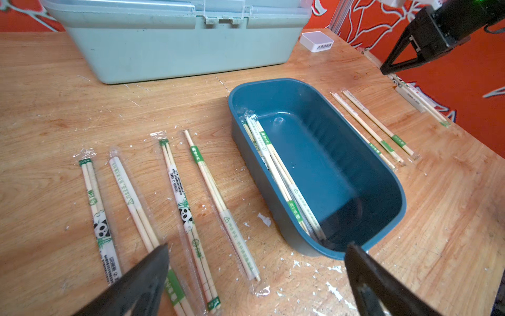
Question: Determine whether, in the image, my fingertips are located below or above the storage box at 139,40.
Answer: Below

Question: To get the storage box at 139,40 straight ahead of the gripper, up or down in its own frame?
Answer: Up

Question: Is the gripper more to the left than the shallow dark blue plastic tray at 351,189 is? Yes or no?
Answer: Yes

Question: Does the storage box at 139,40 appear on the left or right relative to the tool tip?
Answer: Left

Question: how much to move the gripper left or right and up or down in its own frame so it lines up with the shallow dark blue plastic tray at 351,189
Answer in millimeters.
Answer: Right by 150 mm and down by 82 mm

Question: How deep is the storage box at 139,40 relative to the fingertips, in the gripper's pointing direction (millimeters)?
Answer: 235 mm

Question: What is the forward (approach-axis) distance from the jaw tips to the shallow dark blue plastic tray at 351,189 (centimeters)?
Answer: 15.9 cm

